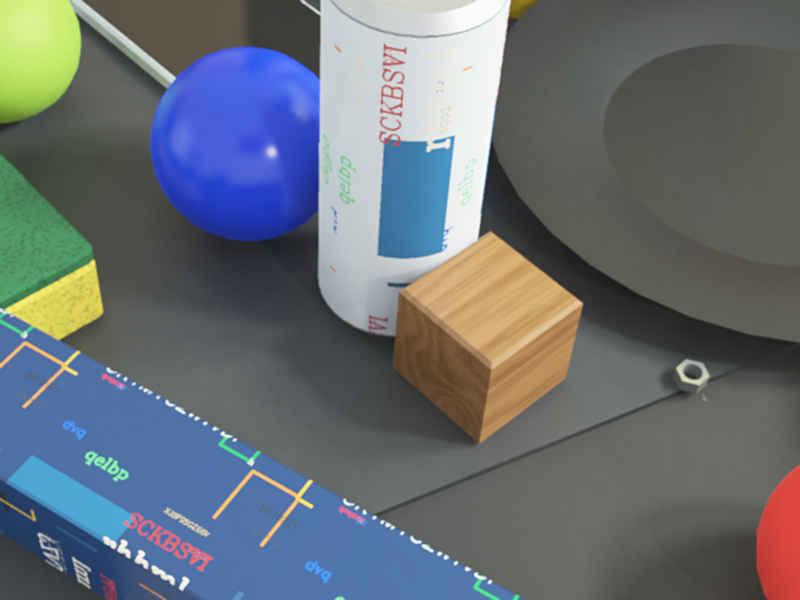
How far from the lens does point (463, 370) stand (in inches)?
16.31

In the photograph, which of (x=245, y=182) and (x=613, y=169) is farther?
(x=613, y=169)

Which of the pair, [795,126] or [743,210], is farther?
[795,126]

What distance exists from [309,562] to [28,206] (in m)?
0.16

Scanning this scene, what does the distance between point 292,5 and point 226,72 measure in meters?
0.13

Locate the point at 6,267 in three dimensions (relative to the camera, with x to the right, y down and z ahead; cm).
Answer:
(-12.4, -1.0, 42.6)

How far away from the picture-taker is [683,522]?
41.9 cm

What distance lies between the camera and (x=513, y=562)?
0.41 metres

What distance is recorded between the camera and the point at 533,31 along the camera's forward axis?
548 millimetres

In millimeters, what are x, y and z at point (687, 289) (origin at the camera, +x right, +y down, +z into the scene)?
(98, -4, 461)

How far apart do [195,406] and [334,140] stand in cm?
10.0

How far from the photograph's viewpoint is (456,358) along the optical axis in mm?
414

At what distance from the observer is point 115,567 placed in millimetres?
368

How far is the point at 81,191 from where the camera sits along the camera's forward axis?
1.631 feet

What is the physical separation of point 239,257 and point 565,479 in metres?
0.14

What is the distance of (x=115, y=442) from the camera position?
0.38 meters

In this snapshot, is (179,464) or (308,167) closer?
(179,464)
